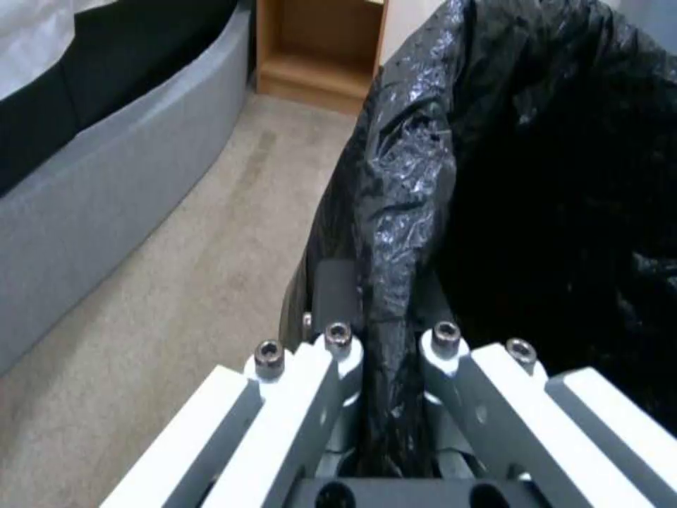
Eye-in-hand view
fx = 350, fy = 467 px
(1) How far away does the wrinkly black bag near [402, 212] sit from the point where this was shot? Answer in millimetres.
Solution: about 99mm
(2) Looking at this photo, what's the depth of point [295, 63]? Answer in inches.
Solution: about 47.4in
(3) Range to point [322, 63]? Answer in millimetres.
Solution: about 1252mm
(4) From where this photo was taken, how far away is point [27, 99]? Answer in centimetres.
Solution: about 43.1cm
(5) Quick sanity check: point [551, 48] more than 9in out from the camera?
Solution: no
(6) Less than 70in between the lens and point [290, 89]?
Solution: yes
